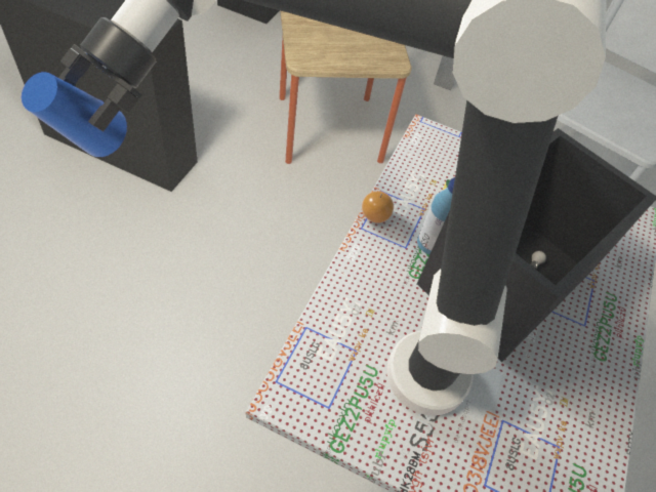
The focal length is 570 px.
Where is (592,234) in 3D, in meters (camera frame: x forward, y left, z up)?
(1.052, -0.488, 0.022)

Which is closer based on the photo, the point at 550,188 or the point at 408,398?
the point at 408,398

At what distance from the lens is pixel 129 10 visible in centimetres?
65.8

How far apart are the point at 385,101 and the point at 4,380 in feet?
6.025

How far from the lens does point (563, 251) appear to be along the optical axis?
112.6 centimetres

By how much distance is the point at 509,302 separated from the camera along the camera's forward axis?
87.9cm

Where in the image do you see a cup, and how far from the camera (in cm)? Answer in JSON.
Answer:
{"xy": [72, 114], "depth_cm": 65.1}

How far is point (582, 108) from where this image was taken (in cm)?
197.1

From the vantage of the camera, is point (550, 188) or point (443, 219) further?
point (550, 188)

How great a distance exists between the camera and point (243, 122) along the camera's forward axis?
240.2 cm

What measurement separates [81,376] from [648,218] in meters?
1.562

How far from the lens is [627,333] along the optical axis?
1037mm

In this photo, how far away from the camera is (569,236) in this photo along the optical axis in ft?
3.593

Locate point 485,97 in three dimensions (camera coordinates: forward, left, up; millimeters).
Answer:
(440, -121, 114)

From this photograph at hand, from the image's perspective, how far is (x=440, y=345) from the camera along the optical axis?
74.7cm

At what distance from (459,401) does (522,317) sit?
16.3 cm

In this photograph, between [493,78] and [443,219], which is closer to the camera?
[493,78]

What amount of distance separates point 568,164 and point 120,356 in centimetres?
138.3
